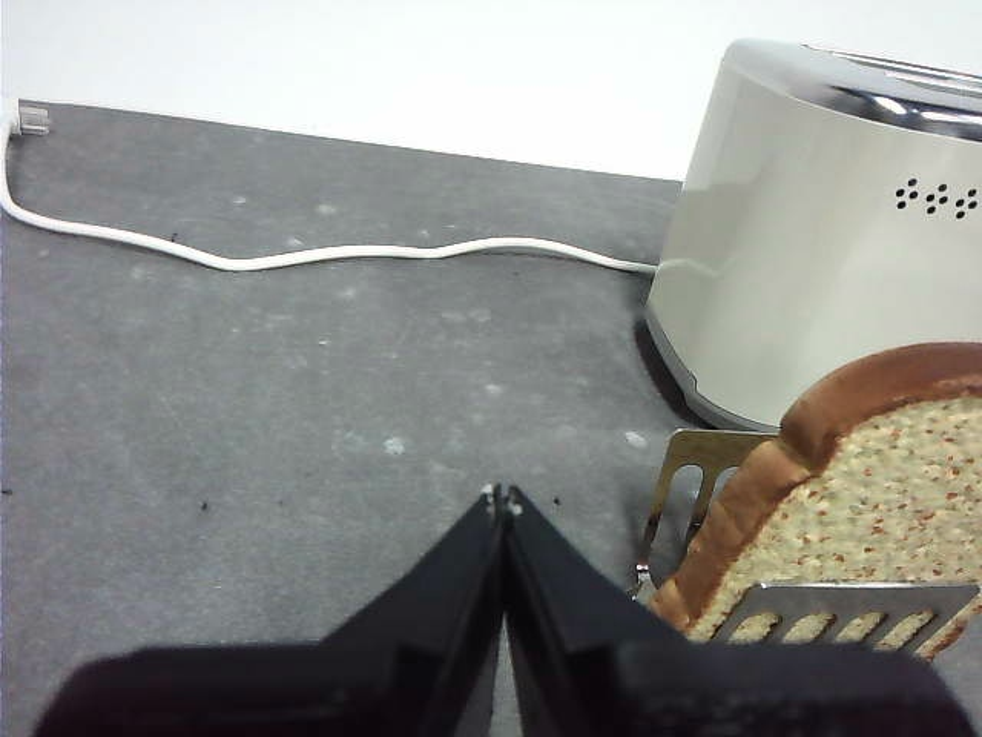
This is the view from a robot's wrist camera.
If you ran a tape measure from the lens to each object, which of the bread @ x=864, y=492 or the toaster @ x=823, y=246 would give the smaller reading?
A: the toaster
B: the bread
-> B
Which direction, right or left, would you tug the toaster @ x=823, y=246 to get it nearer the middle of the image?
A: right
B: left
-> B
To push the bread @ x=864, y=492 out of the shot without it ever being centred, should the camera turn right or left?
A: left
B: right
-> A
If a banner gradually covered the image from the top down, which of the bread @ x=864, y=492 or the toaster @ x=823, y=246 would be hidden first?
A: the bread
B: the toaster
-> B
